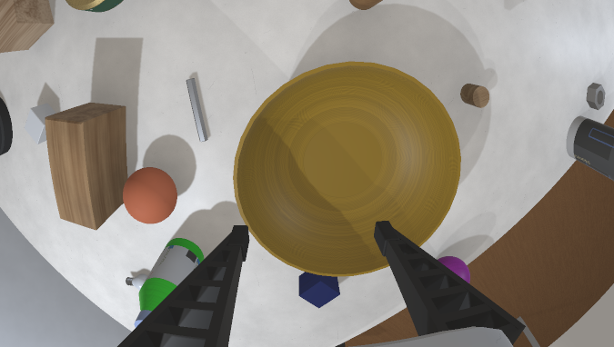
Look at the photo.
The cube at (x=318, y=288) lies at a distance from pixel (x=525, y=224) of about 183.8 centimetres.
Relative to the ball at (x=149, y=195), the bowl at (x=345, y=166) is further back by 4.7 centimetres.
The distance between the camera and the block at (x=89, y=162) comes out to 19.3 centimetres.
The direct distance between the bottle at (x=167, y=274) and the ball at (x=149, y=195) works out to 8.4 centimetres.
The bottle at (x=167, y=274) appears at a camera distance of 24.7 centimetres.
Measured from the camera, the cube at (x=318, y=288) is 29.6 centimetres away.
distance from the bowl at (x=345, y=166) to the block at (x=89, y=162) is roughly 23.9 centimetres
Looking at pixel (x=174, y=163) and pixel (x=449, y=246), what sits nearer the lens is pixel (x=174, y=163).
